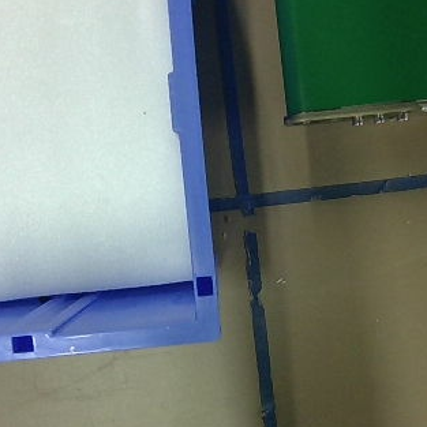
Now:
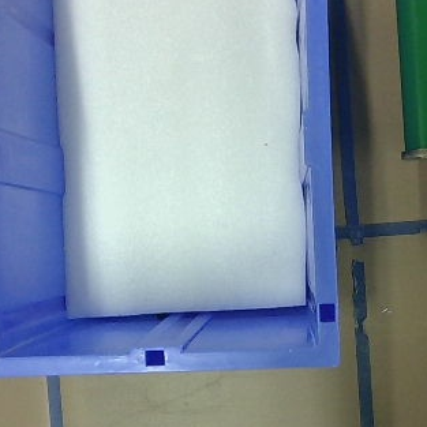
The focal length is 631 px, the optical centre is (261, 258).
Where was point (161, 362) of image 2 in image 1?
[30, 348]
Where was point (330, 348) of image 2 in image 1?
[210, 322]
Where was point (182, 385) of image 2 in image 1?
[72, 370]
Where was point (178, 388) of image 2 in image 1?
[68, 373]
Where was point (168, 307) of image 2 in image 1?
[49, 290]
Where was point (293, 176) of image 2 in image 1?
[174, 146]
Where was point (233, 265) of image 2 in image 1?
[118, 242]
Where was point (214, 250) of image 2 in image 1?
[96, 227]
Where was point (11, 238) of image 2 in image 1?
out of view
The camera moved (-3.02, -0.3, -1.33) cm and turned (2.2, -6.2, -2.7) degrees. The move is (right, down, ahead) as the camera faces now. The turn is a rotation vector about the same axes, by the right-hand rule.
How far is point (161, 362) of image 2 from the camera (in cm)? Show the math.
Same point in image 1: (30, 348)
Lens distortion: small
With the camera's turn undone = (30, 348) rotated by (-2.2, 6.2, 2.7) degrees = (99, 360)
Disparity in x = 99 - 161 = -62 px
Pixels from centre = 99 - 261 = -162 px
Depth = (focal length * move right - pixels from centre * move ahead) / disparity = (631 * (-3.02) - (-162) * (-1.33)) / (-62) = (-1905.62 - 215.46) / (-62) = -2121.08 / (-62) = 34.2 cm
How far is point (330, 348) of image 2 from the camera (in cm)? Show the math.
Same point in image 1: (210, 322)
Lens distortion: small
With the camera's turn undone = (210, 322) rotated by (-2.2, 6.2, 2.7) degrees = (275, 345)
Disparity in x = 275 - 330 = -55 px
Pixels from centre = 275 - 261 = 14 px
Depth = (focal length * move right - pixels from centre * move ahead) / disparity = (631 * (-3.02) - 14 * (-1.33)) / (-55) = (-1905.62 - (-18.62)) / (-55) = -1887 / (-55) = 34.3 cm
